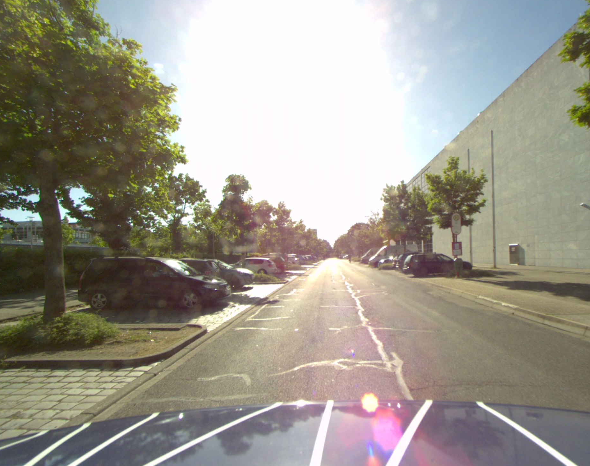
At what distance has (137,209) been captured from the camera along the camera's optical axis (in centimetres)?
1941

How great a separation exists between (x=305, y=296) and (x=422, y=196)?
20696mm

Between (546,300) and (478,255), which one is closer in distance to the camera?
(546,300)

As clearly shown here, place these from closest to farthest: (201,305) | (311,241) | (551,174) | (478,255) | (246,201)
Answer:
(201,305) → (246,201) → (551,174) → (478,255) → (311,241)

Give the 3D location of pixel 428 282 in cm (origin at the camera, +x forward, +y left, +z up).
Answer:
(1380, -683, -251)

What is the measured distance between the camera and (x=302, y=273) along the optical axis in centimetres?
2645

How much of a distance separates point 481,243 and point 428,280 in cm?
1778

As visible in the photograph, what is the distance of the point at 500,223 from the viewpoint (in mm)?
24829

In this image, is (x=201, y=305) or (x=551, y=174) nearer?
(x=201, y=305)

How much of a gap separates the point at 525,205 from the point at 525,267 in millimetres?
4995

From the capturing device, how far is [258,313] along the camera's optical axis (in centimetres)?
889

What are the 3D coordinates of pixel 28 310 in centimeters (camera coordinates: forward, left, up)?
(976, 793, -240)

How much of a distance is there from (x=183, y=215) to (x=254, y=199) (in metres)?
15.2

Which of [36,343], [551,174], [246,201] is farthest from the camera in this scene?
[551,174]

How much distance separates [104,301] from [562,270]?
74.4 feet

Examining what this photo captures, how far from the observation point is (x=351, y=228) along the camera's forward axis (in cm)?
7203

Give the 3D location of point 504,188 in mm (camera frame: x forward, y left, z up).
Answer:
(24274, -18922, 4045)

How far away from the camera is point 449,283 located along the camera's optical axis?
13239mm

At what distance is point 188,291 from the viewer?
8870 mm

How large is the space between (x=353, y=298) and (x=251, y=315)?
4.11 metres

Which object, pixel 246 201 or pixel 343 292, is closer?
pixel 343 292

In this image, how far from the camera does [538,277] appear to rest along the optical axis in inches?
528

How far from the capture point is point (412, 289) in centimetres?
1264
